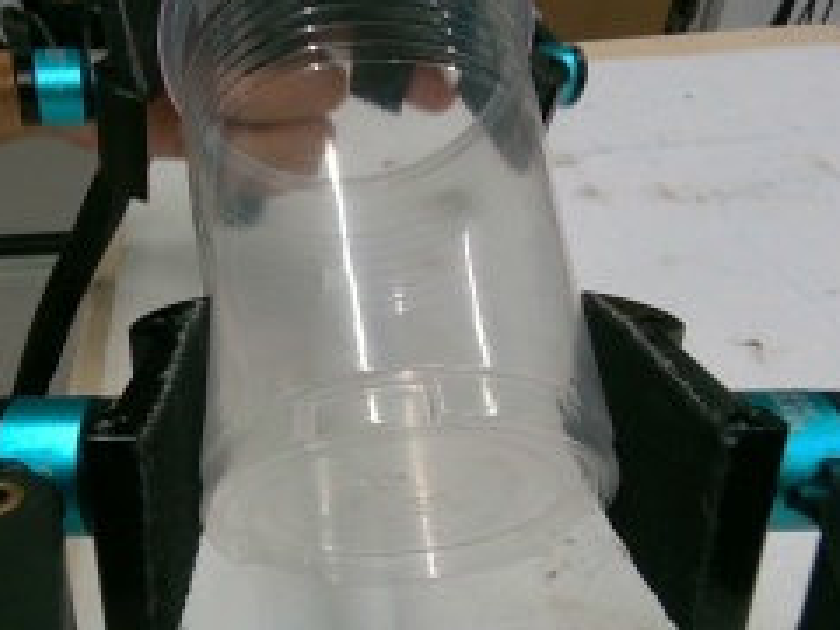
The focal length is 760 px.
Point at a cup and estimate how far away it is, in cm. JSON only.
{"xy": [362, 29], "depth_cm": 9.5}
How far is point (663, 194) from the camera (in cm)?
39.4
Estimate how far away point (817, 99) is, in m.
0.47
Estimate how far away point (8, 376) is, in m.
1.26
